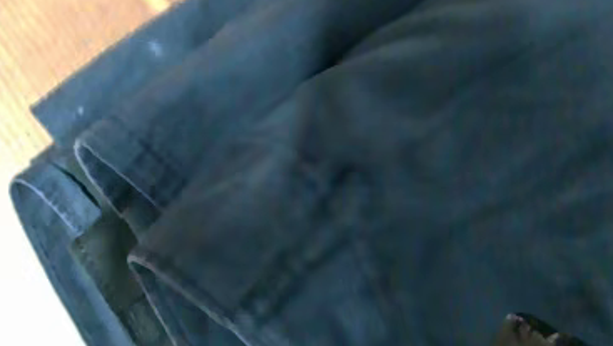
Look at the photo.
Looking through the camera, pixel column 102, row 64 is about 22.3 cm away.
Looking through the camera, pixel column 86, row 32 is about 23.3 cm away.
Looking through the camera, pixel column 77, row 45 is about 23.2 cm away.
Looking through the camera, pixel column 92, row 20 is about 23.4 cm away.
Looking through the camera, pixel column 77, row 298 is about 20.4 cm away.
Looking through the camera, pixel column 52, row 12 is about 23.0 cm away.
